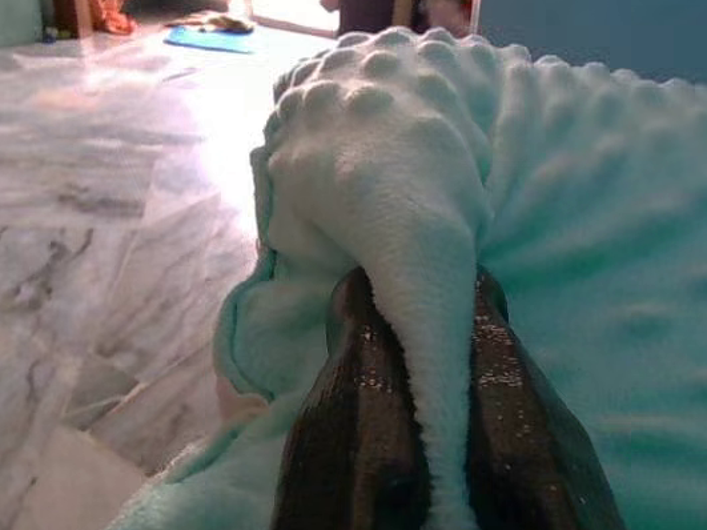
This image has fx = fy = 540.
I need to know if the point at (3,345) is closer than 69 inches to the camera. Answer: Yep.
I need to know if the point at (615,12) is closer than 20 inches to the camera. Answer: Yep.
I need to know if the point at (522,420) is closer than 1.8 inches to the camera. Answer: Nope.
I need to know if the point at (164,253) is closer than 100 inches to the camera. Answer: Yep.
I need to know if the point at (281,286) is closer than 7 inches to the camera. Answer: Yep.
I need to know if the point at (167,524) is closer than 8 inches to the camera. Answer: Yep.
